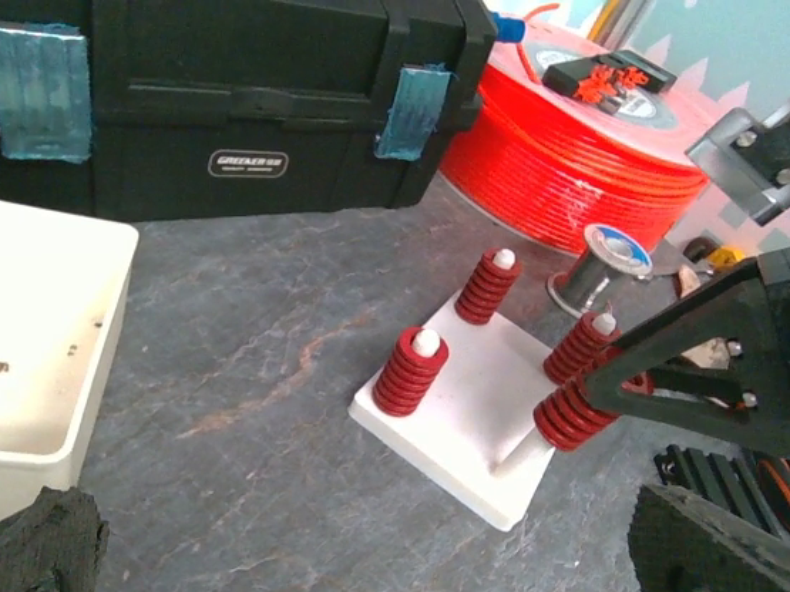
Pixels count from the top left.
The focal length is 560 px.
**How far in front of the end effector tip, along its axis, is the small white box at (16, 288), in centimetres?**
22.2

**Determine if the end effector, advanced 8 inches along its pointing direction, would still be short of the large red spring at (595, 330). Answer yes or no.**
Yes.

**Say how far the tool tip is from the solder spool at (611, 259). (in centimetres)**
43.4

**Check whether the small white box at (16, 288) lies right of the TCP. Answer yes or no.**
No.

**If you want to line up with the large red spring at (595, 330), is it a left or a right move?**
right

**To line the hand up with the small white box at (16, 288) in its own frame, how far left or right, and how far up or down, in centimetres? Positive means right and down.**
(-20.3, 3.2)

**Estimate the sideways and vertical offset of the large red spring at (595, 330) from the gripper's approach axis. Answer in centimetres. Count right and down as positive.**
(15.0, 8.0)

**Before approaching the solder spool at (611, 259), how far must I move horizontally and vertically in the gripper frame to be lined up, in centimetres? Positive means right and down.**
(19.9, 6.2)

